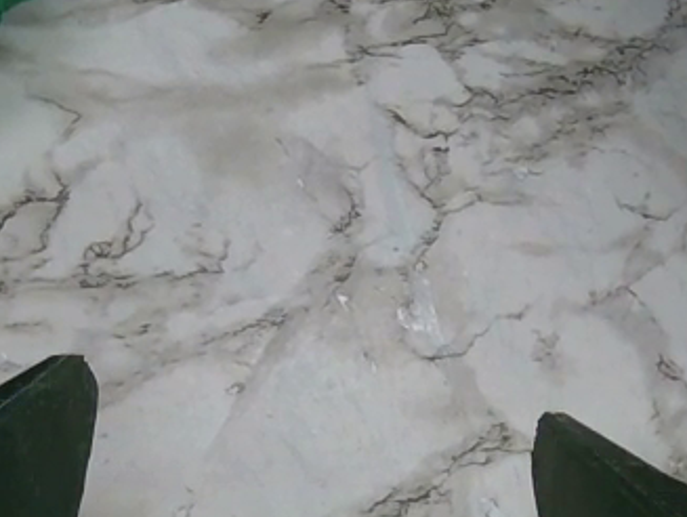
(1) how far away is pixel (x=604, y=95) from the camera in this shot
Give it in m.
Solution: 0.377 m.
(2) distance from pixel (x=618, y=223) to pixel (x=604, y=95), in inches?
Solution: 2.4 in.
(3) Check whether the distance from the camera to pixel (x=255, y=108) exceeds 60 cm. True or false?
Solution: False.
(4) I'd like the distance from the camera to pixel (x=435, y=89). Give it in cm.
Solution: 34.1 cm.
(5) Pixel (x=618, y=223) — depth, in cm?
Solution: 35.7 cm.
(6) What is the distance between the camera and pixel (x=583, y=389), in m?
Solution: 0.323 m.
